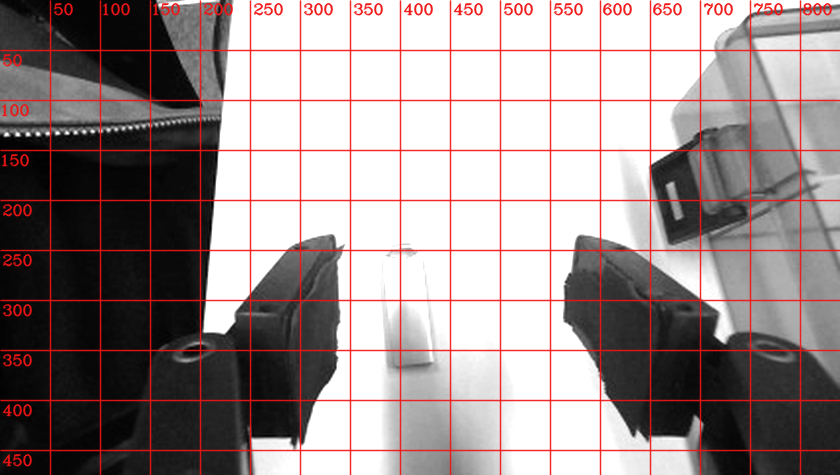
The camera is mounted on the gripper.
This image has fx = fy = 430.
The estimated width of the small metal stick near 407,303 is 1.2 cm.
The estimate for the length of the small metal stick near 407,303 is 3.8 cm.
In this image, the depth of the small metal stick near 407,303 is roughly 13.5 cm.
